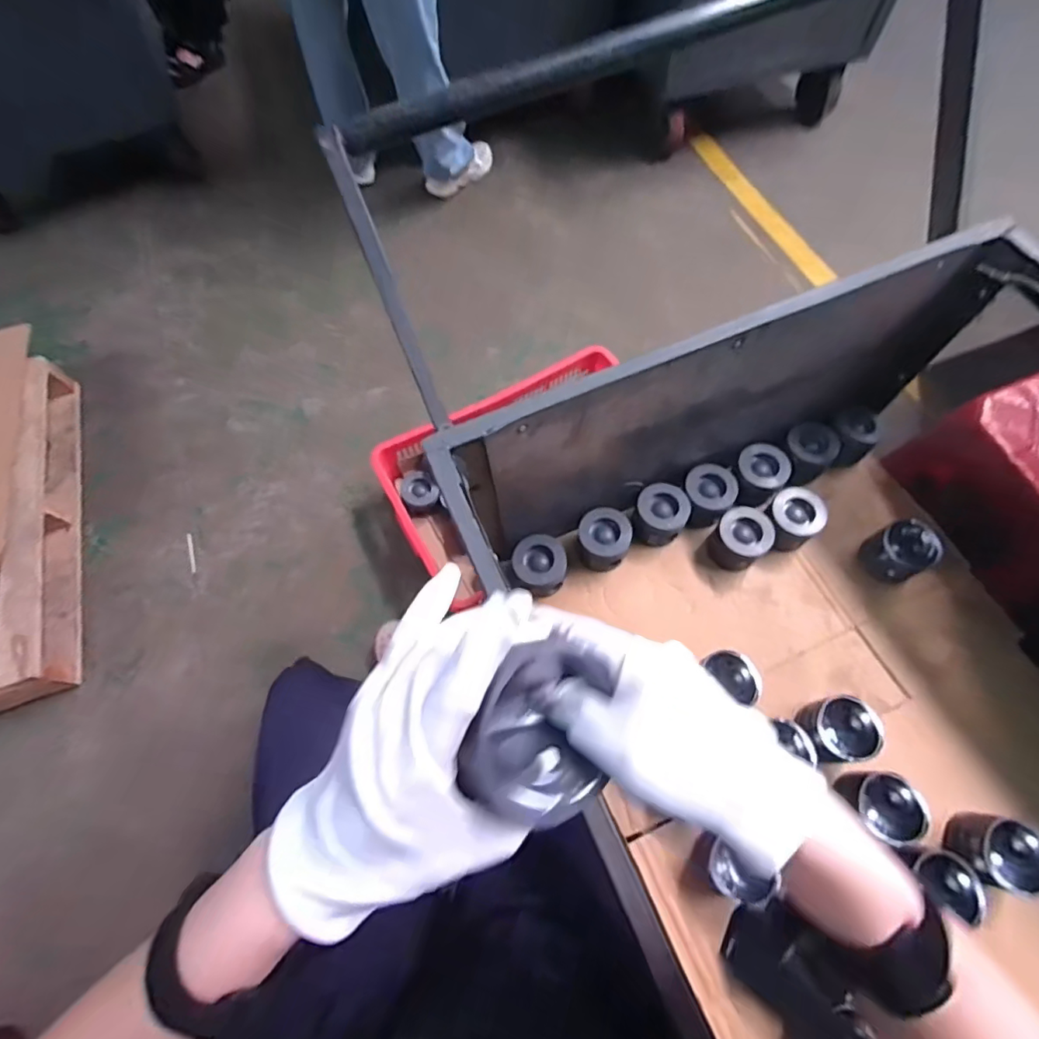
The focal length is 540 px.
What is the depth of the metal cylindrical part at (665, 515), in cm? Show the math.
Endpoints: (661, 482), (661, 546)
Physical span ≈ 10.9 cm
Span in pixels = 546 - 482 = 64 px
Distance = focal length · physical span / span in pixels = 540 · 10.9 / 64 = 92.0 cm
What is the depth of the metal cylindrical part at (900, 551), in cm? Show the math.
Endpoints: (864, 570), (936, 532)
Physical span ≈ 13.5 cm
Span in pixels = √((936 - 864)² + (570 - 532)²) = 81 px
Distance = focal length · physical span / span in pixels = 540 · 13.5 / 81 = 90.0 cm
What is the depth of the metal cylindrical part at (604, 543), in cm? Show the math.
Endpoints: (603, 507), (603, 571)
Physical span ≈ 10.7 cm
Span in pixels = 571 - 507 = 64 px
Distance = focal length · physical span / span in pixels = 540 · 10.7 / 64 = 90.3 cm
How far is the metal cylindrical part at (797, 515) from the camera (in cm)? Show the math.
Endpoints: (792, 486), (792, 551)
Physical span ≈ 10.9 cm
Span in pixels = 551 - 486 = 65 px
Distance = focal length · physical span / span in pixels = 540 · 10.9 / 65 = 90.6 cm
